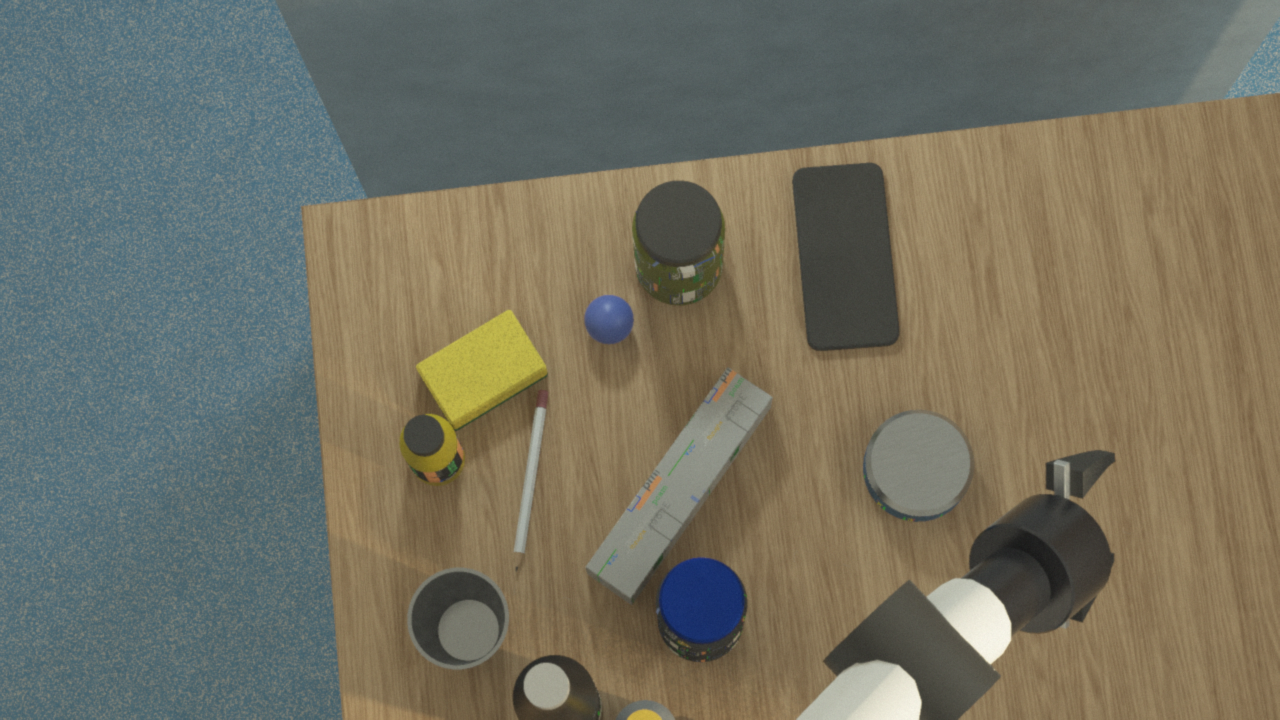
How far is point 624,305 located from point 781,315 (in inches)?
5.14

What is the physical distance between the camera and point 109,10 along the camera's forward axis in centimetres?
278.5

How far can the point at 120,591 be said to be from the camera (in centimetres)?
260.5

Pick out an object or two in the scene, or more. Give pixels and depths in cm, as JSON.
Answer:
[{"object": "cup", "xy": [458, 618], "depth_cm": 168.1}, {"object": "sponge", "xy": [482, 370], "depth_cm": 170.2}]

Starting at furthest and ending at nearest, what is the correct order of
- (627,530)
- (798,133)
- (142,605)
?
(142,605) > (798,133) > (627,530)

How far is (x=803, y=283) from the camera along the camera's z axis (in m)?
1.735

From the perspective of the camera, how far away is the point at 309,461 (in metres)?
2.638

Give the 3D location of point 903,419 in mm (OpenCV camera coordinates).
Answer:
(207, 47, 1679)

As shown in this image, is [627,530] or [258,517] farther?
[258,517]

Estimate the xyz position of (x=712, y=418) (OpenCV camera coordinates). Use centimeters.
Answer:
(5.7, 4.6, 167.8)

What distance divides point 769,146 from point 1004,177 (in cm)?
61.1

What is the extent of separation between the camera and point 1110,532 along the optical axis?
1690 mm

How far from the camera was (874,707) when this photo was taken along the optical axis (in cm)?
125.5

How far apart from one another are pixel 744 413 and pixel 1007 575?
1.191ft

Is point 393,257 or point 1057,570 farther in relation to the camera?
point 393,257

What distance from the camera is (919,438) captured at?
1675 mm

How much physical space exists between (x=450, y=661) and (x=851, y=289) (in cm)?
43.8

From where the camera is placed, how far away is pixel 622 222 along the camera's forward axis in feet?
5.770
